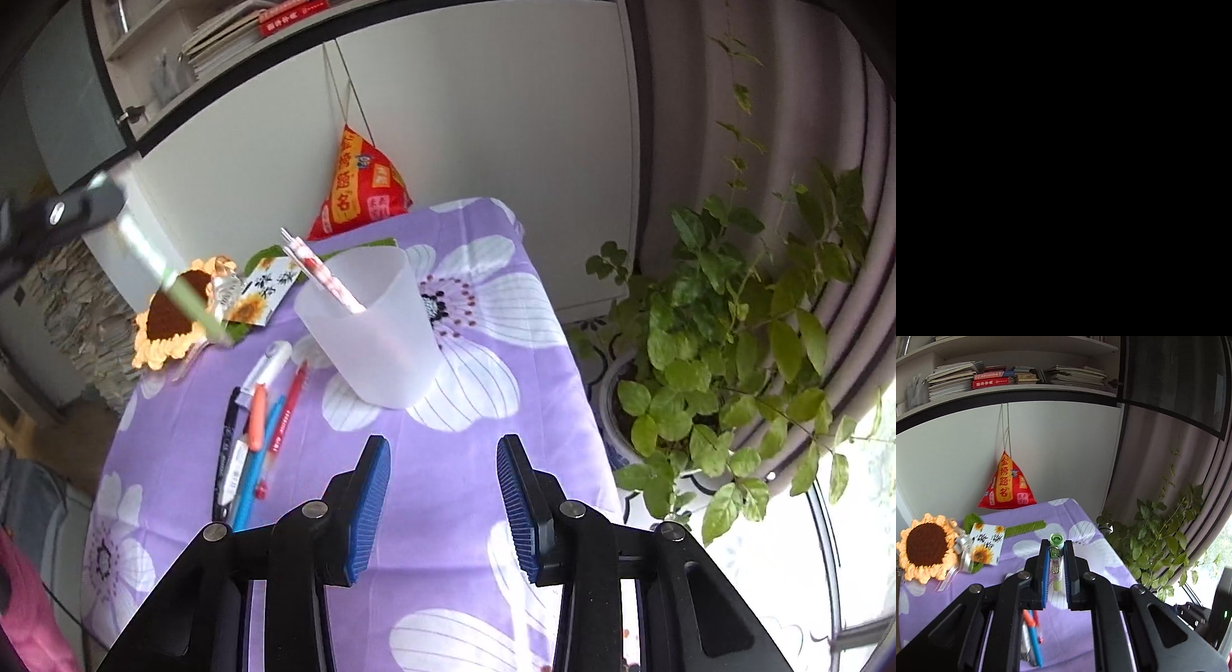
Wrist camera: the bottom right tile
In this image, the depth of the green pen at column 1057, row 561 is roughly 121 mm.
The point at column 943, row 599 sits 222 mm from the camera.
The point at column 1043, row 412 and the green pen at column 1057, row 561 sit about 563 mm from each other.
